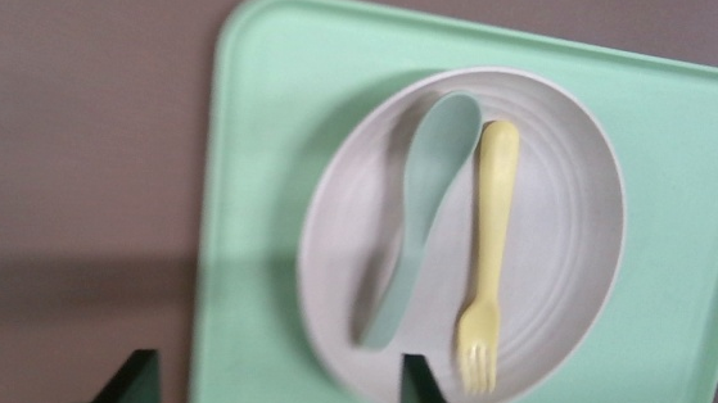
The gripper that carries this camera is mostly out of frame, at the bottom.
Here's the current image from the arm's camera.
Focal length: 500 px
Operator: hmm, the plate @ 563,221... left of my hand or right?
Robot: right
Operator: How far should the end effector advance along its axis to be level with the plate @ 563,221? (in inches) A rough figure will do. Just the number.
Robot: 5
